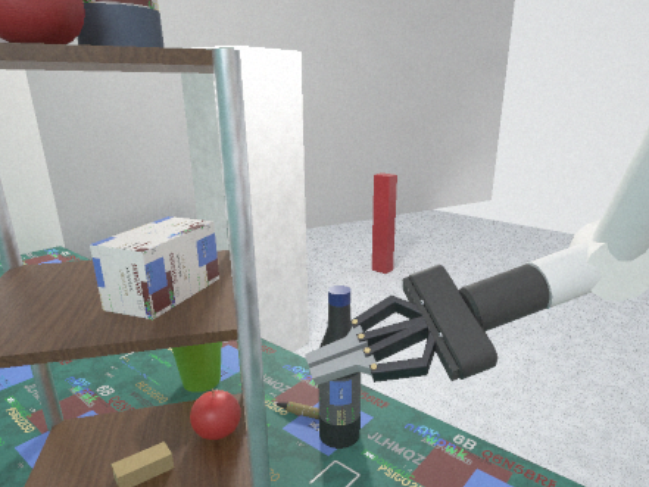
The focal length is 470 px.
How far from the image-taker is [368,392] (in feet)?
2.55

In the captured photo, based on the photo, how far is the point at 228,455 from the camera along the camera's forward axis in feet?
2.07

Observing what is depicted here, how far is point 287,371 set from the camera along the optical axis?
33.17 inches

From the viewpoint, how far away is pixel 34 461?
2.132 ft

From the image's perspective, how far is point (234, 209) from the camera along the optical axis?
415 millimetres

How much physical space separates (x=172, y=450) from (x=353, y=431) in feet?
0.81

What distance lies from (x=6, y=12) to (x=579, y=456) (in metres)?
2.04

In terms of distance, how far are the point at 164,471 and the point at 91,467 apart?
9.7 cm

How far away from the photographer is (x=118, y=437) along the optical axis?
672 mm

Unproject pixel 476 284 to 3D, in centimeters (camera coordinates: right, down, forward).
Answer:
(12.3, 3.3, 37.5)

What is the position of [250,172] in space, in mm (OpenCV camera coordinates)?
(-307, -296, 2056)

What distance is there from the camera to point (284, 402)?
73.5cm

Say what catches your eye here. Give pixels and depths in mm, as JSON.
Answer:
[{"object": "bottle", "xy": [343, 390], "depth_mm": 622}, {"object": "block", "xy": [142, 467], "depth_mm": 586}, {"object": "box", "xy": [155, 265], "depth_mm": 477}]

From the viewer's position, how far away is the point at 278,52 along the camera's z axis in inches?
80.64
